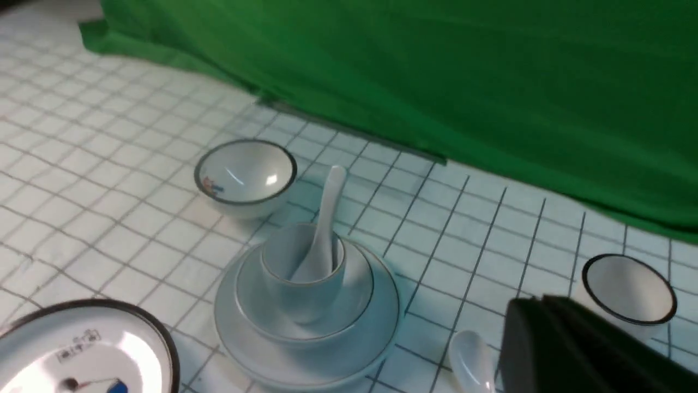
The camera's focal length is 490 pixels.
### Where along the depth axis is the spot at pixel (543, 105), counting from the camera? Tell me briefly.
The spot at pixel (543, 105) sits 57.1 cm from the camera.

### Where along the depth axis is the spot at pixel (535, 189), counting from the camera? Tell me briefly.
The spot at pixel (535, 189) sits 62.1 cm from the camera.

### Where along the depth axis is the spot at pixel (71, 318), counting from the camera? Tell me briefly.
The spot at pixel (71, 318) sits 45.6 cm from the camera.

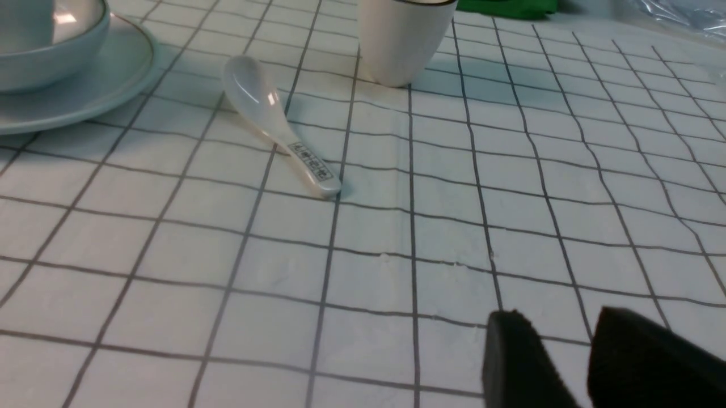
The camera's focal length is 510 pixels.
### Where along the depth axis is the spot at pixel (267, 102), counting from the camera? Tell me briefly.
The spot at pixel (267, 102) sits 35.9 cm from the camera.

### Where along the depth axis is the spot at pixel (400, 134), counting from the camera? Tell me briefly.
The spot at pixel (400, 134) sits 38.1 cm from the camera.

### Where along the depth axis is the spot at pixel (479, 336), counting from the camera? Tell me briefly.
The spot at pixel (479, 336) sits 25.9 cm from the camera.

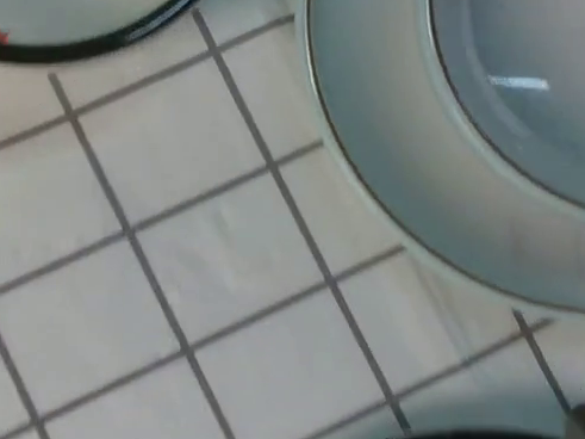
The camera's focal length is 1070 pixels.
### Where along the depth axis is the spot at pixel (541, 227), counting from the camera? Tell me briefly.
The spot at pixel (541, 227) sits 32.2 cm from the camera.

### Where along the depth axis is the spot at pixel (478, 195), counting from the camera? Tell me briefly.
The spot at pixel (478, 195) sits 31.9 cm from the camera.

### Where along the depth axis is the spot at pixel (54, 23), counting from the camera? Tell me briefly.
The spot at pixel (54, 23) sits 27.7 cm from the camera.

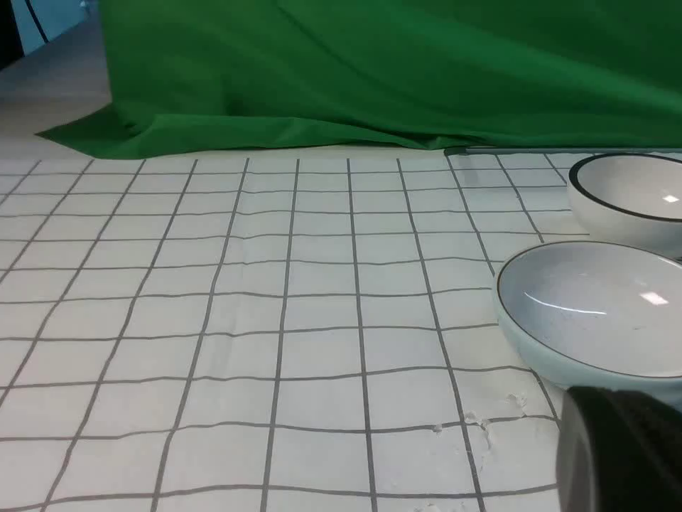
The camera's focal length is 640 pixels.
### Where along the depth axis is the spot at pixel (266, 188), counting from the camera? Tell me briefly.
The spot at pixel (266, 188) sits 55.8 cm from the camera.

### Where along the depth axis is the spot at pixel (401, 84), counting from the camera? Tell me briefly.
The spot at pixel (401, 84) sits 61.8 cm from the camera.

### Where along the depth axis is the spot at pixel (253, 256), counting from the camera? Tell me briefly.
The spot at pixel (253, 256) sits 46.1 cm from the camera.

